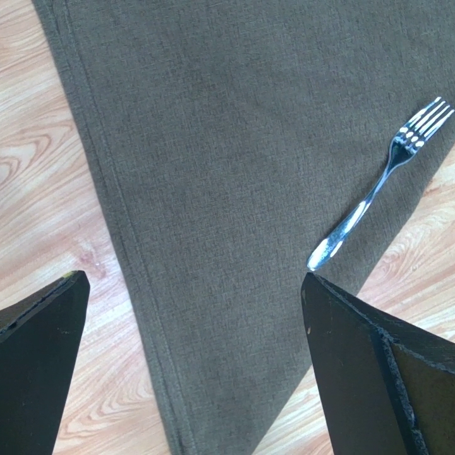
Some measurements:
The approach depth from the fingertips to the fork at (422, 125) is about 0.201 meters.
With respect to the gripper tips, the lateral displacement of the cloth at (242, 98) is 0.035 meters right.
The fork at (422, 125) is positioned to the gripper's right.
Relative to the camera, the cloth at (242, 98) sits at a depth of 0.318 meters.
